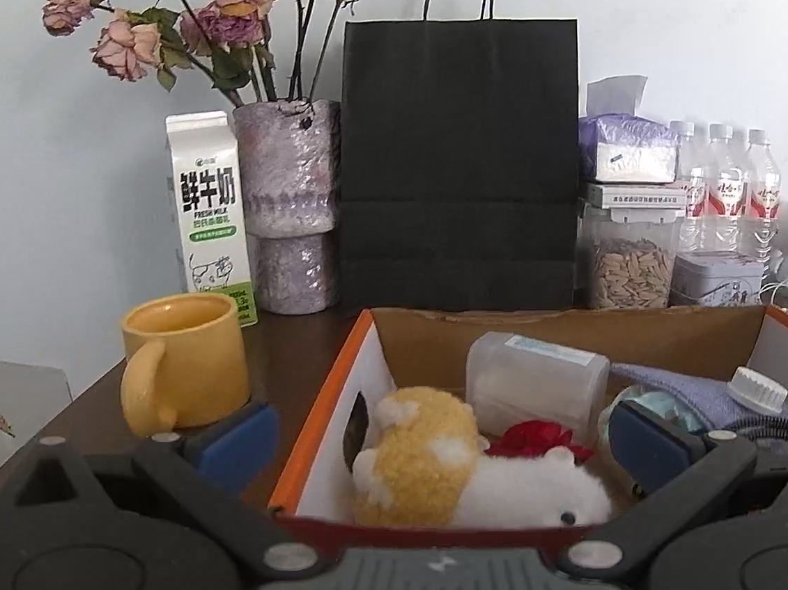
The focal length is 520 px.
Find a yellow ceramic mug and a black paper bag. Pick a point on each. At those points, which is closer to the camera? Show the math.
Yellow ceramic mug: pixel (186, 373), depth ≈ 32.5 cm
Black paper bag: pixel (460, 131), depth ≈ 52.9 cm
Compare the depths: 32.5 < 52.9
Answer: yellow ceramic mug
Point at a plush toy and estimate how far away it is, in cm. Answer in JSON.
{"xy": [426, 470], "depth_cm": 21.4}
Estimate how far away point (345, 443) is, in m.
0.254
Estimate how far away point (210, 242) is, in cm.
49.8
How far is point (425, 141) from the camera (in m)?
0.532
